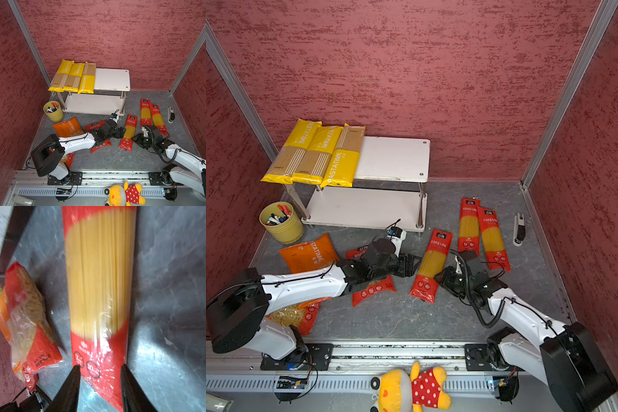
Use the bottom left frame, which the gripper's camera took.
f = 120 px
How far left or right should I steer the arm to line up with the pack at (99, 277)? 0.3cm right
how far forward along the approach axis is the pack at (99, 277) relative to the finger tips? 4.0cm
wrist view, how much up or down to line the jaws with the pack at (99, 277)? 6.3cm up
